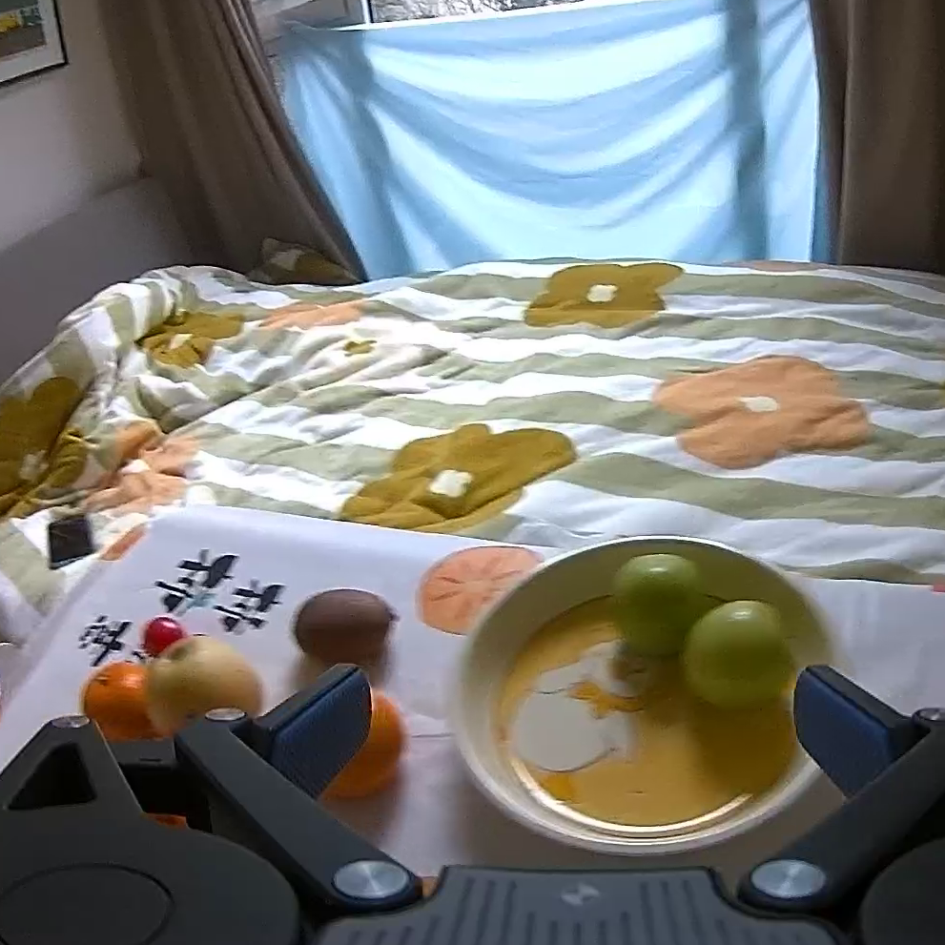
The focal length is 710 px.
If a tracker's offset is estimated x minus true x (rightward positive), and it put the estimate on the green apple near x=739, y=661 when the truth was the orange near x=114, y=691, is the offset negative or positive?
positive
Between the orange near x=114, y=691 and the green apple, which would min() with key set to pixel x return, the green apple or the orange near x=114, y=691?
the orange
